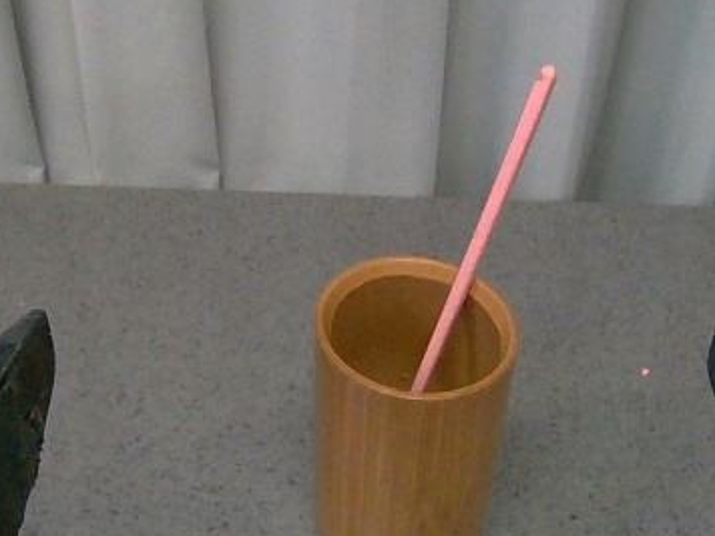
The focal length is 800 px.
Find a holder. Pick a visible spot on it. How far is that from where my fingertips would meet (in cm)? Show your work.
Where the fingertips would meet: at (362, 332), depth ≈ 10.0 cm
Holder: at (414, 464), depth ≈ 31.0 cm
Forward = object depth - fingertip depth = 31.0 - 10.0 = 21.0 cm
Right of the fingertips ≈ 3.7 cm
Down from the fingertips ≈ 9.9 cm
Distance = sqrt(forward^2 + right^2 + down^2) = sqrt(21.0^2 + 3.7^2 + 9.9^2) = 23.5 cm
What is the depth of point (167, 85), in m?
0.587
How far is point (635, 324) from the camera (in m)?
0.505
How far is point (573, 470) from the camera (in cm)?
41.1
